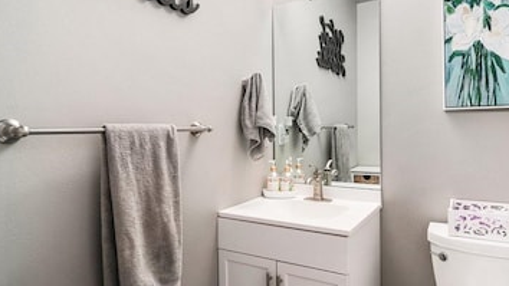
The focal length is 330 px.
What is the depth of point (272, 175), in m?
1.883
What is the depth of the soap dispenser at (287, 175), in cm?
190.8
